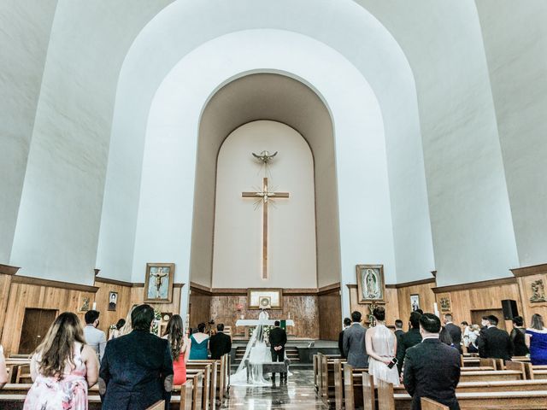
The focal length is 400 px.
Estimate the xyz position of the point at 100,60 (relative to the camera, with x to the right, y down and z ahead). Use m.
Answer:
(-4.05, -3.39, 9.23)

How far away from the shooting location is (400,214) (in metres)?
11.1

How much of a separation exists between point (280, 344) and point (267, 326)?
1.66 metres

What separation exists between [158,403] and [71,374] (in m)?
0.58

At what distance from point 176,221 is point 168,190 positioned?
3.16ft

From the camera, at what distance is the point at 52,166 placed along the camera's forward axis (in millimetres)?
7547

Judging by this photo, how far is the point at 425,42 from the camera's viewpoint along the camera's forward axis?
952 centimetres

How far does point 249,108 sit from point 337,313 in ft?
27.4

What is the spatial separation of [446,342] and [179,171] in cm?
938

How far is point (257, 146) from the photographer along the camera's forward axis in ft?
54.7

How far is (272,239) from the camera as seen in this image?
15.9 meters

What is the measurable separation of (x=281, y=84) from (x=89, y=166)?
740 centimetres

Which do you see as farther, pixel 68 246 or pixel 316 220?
pixel 316 220

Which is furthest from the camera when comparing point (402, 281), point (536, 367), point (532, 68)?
point (402, 281)

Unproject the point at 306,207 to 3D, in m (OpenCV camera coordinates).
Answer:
(1.35, 0.09, 16.16)

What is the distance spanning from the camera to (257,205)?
628 inches

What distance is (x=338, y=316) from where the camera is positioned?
12.2 metres

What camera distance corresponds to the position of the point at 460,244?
8406mm

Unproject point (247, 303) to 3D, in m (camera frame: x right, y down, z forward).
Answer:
(-0.97, 3.68, 14.74)

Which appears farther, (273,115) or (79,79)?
(273,115)

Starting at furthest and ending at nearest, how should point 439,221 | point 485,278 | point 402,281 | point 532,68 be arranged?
point 402,281
point 439,221
point 485,278
point 532,68

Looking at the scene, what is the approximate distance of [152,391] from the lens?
2.67 m

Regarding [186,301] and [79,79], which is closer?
[79,79]
